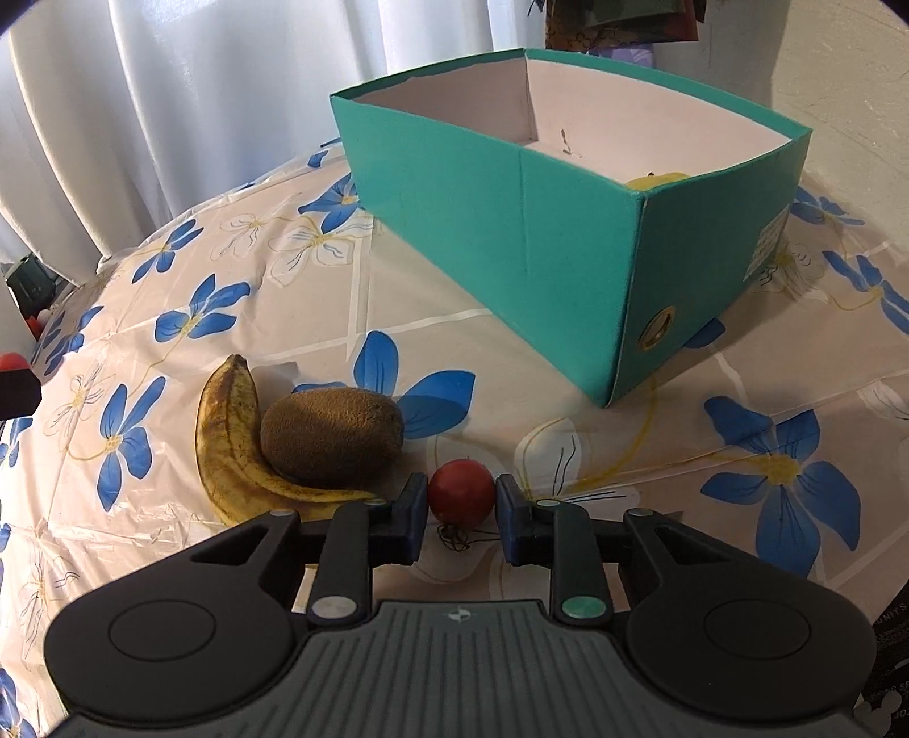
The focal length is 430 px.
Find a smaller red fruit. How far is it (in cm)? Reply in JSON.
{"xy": [462, 493], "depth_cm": 13.3}
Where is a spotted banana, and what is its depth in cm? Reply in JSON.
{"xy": [226, 431], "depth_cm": 17.5}
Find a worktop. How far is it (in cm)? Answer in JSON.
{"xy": [516, 383], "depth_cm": 20.8}
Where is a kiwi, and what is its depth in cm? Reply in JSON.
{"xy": [333, 434], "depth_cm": 16.5}
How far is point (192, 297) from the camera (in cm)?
31.3
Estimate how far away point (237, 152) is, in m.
0.467
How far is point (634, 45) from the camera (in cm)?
29.6
